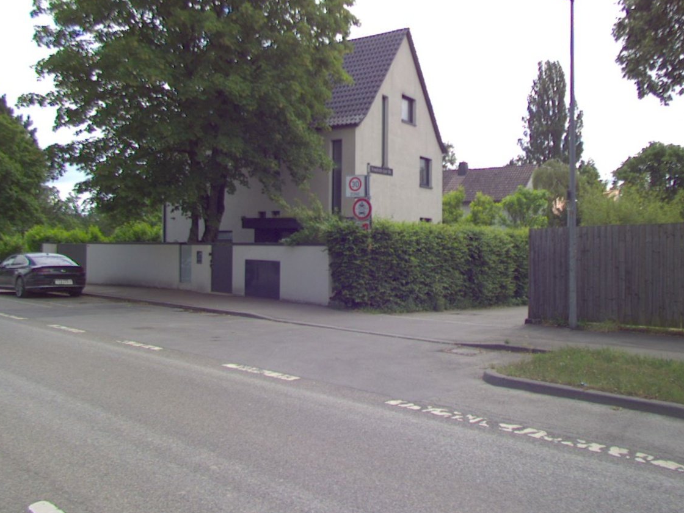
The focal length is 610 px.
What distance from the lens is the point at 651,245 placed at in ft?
34.2

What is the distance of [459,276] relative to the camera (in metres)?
19.9

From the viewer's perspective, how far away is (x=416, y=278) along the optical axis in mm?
17567

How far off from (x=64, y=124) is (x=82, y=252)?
972 centimetres

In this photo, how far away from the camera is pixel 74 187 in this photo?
20.2 meters

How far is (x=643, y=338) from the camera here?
32.7 ft

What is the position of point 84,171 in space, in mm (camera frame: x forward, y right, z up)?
(18334, -7491, 2427)

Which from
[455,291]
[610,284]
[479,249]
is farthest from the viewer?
[479,249]

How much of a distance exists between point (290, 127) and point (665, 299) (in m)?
12.7

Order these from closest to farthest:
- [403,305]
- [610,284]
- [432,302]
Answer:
[610,284]
[403,305]
[432,302]

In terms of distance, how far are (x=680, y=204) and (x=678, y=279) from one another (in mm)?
6369

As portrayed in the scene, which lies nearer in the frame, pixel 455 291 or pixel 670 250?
pixel 670 250

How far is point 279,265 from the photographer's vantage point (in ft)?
57.9

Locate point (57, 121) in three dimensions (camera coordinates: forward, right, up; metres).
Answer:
(20.42, -9.23, 4.28)

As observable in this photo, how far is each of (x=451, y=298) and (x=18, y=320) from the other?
12007 millimetres

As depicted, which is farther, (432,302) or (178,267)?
(178,267)

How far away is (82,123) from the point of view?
17.8 metres

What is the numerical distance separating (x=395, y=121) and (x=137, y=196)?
39.2 ft

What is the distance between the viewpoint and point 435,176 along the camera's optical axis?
2960 centimetres

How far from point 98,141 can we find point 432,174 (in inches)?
586

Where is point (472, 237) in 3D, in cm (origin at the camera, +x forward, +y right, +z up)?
(2076, 453, 62)

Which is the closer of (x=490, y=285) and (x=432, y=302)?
(x=432, y=302)

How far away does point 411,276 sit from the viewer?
17.5 m
